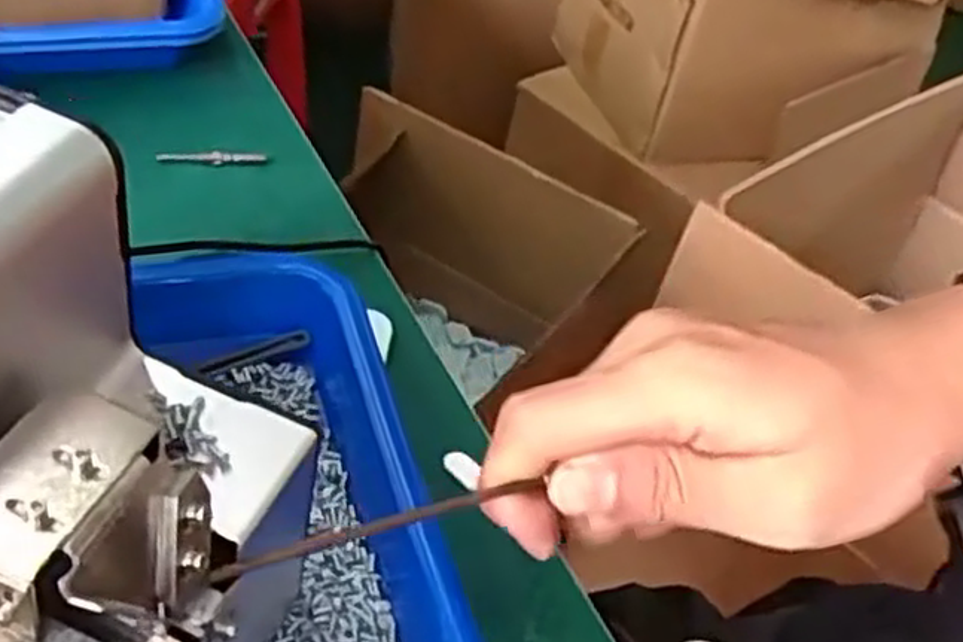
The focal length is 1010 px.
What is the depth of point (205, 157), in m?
0.468
